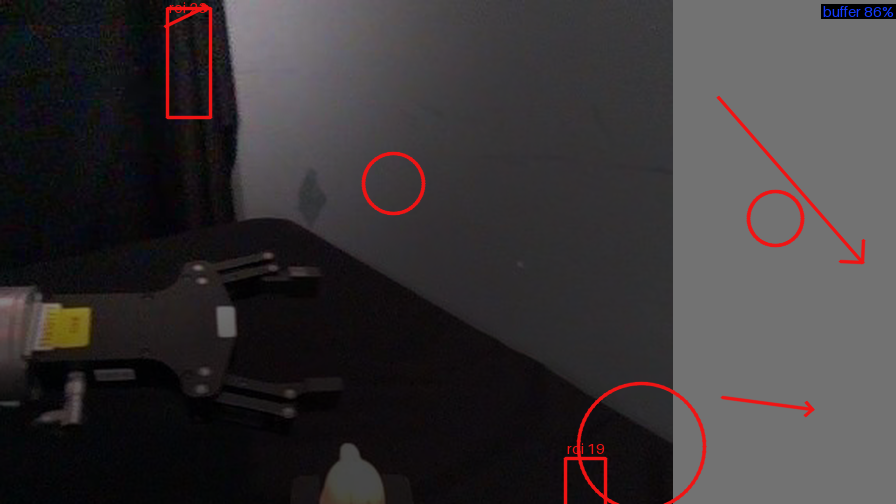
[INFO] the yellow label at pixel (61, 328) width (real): 2.4 centimeters
